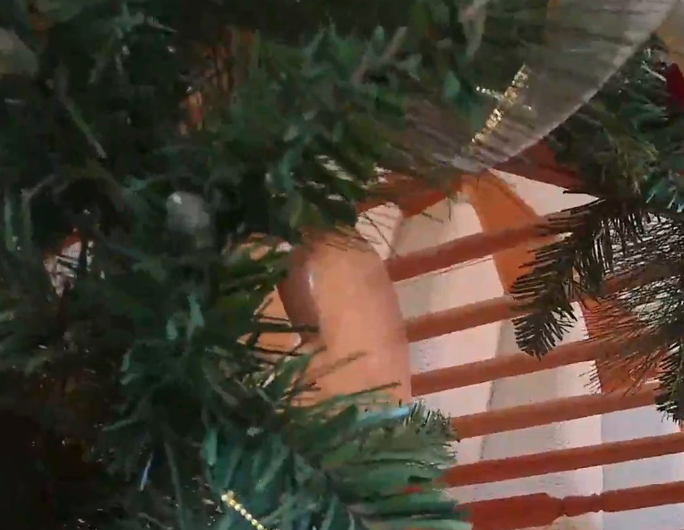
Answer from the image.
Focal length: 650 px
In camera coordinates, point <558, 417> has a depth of 72 centimeters.
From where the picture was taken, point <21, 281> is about 16 centimeters away.
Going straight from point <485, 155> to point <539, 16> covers 5 centimeters.
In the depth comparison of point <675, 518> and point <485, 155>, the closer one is point <485, 155>.
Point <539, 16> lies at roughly 19 centimeters from the camera.
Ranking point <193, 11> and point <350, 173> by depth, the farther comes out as point <193, 11>.
